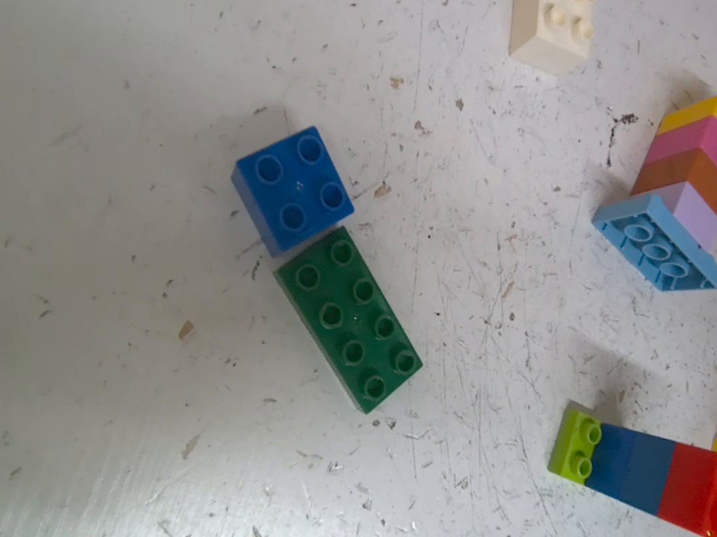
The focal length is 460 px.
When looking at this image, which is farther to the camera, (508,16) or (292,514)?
(508,16)

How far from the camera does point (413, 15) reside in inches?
8.17

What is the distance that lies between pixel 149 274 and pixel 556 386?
190 mm

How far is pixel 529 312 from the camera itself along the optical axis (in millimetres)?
218

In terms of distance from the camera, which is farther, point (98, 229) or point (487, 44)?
point (487, 44)

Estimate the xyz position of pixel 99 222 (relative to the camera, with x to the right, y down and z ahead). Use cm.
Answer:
(-8.6, -1.3, 15.8)

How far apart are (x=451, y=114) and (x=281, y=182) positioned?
0.301 feet

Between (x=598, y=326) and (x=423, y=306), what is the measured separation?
106mm

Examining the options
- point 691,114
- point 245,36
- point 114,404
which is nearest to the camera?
point 114,404

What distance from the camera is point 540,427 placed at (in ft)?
0.709

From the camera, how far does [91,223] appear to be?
15.7cm

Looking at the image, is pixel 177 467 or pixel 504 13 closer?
pixel 177 467

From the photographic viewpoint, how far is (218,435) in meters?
0.164

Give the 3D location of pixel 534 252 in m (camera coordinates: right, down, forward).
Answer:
(0.087, -0.006, 0.222)

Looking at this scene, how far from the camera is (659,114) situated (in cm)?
26.0

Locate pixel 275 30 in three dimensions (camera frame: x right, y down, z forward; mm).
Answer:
(-31, -83, 185)

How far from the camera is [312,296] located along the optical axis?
17.1 cm

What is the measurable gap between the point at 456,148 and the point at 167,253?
129mm

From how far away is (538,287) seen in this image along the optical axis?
222 millimetres

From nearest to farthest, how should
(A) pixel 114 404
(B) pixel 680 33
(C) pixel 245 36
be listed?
1. (A) pixel 114 404
2. (C) pixel 245 36
3. (B) pixel 680 33

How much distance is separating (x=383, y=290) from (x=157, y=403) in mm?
95

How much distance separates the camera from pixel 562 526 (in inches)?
8.51

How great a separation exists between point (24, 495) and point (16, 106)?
0.115 m
